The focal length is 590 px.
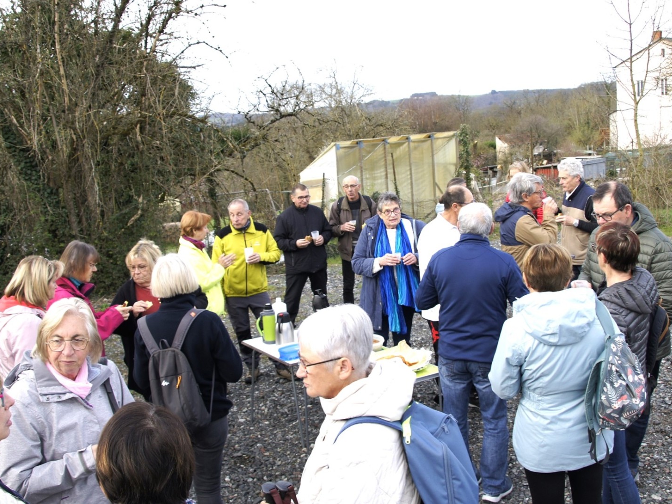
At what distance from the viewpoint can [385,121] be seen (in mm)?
22848

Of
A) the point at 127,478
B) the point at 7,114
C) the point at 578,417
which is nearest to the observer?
the point at 127,478

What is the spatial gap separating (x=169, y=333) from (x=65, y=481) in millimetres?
884

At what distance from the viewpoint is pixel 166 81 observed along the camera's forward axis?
34.3ft

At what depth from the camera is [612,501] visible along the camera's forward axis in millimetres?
2866

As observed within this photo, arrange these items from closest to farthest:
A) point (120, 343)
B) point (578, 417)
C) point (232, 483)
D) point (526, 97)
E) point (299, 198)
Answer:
point (578, 417)
point (232, 483)
point (299, 198)
point (120, 343)
point (526, 97)

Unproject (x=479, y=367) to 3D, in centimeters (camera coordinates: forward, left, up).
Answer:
(335, -83, -67)

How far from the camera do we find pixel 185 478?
190 cm

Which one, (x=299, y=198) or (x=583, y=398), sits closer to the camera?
(x=583, y=398)

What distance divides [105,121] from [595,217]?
8.52m

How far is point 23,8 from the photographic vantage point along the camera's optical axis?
30.2 feet

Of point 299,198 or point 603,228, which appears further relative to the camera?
point 299,198

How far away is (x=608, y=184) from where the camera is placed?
3.70m

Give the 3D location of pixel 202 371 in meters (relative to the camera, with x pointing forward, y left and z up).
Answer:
(3.02, 0.68, -0.61)

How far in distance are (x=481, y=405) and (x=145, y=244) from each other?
8.37 feet

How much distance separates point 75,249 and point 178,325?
139cm

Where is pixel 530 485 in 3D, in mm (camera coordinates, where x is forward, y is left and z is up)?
(2655, -897, -1079)

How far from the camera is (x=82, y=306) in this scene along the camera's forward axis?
8.90ft

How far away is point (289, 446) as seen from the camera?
4425 millimetres

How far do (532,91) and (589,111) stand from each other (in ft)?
50.0

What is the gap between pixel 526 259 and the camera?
272 cm

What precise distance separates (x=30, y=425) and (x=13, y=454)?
0.11m

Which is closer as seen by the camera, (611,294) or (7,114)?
(611,294)
